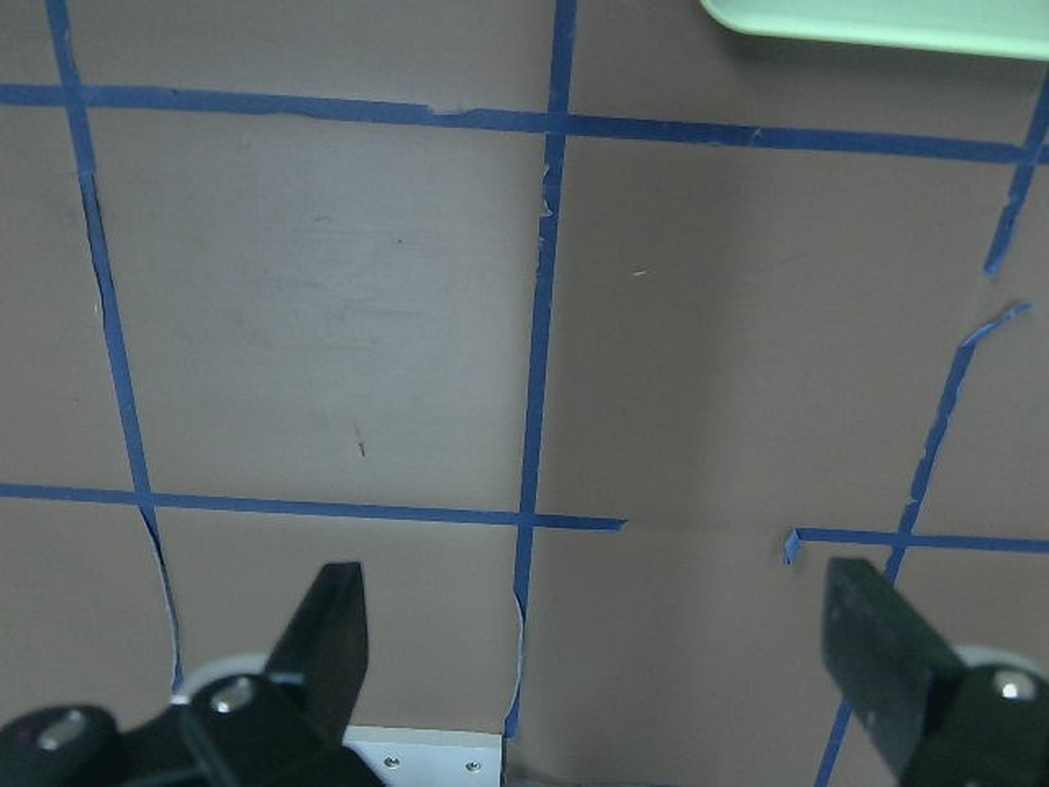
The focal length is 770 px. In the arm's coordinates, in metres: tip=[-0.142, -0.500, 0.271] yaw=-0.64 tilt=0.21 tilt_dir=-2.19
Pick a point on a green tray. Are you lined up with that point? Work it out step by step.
Green tray: pixel (1007, 28)
Going straight down, the gripper lands at: (565, 253)
Error right in the picture ≈ 0.211 m
Error up in the picture ≈ 0.106 m
Picture right, in the arm's axes = (cos(yaw), sin(yaw)) = (cos(-0.64), sin(-0.64)) = (0.802, -0.597)
Picture up, in the arm's axes = (-sin(yaw), cos(yaw)) = (0.597, 0.802)
Move = error right × picture right + error up × picture up = 0.211 × (0.802, -0.597) + 0.106 × (0.597, 0.802) = (0.233, -0.041) m
New position = tip + move = (-0.142, -0.500) + (0.233, -0.041) = (0.091, -0.541) m
Distance to move = √(0.233² + (-0.041)²) = 0.237 m
Lined up (within 0.02 m)? 0.237 ≥ 0.02, so no
